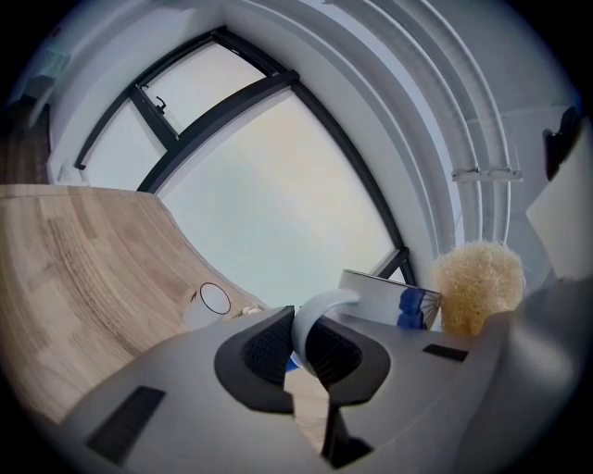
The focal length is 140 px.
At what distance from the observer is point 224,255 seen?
2.709 ft

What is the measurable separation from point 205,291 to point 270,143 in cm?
88.4

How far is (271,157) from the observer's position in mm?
793

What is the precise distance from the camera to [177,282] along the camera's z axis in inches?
10.87

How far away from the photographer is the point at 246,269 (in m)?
0.872

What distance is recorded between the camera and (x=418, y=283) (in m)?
1.229

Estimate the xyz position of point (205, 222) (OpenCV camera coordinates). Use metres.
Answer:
(-0.547, -0.100, 0.764)

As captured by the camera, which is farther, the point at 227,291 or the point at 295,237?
the point at 295,237

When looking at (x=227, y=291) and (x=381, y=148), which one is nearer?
(x=227, y=291)

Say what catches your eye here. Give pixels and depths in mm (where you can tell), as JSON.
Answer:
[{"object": "scrubber", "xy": [477, 284]}, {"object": "white cup", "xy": [211, 302], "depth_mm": 235}]

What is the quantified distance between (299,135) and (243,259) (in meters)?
0.892

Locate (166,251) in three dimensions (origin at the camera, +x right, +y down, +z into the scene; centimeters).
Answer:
(-35.7, 3.4, 30.7)

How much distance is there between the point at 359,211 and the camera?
100.1 centimetres

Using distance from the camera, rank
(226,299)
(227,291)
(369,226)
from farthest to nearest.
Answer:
(369,226) → (227,291) → (226,299)

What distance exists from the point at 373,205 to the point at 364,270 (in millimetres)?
550

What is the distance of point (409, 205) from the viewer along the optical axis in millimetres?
792

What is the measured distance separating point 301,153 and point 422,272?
4.913ft

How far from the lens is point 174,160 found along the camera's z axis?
567 mm
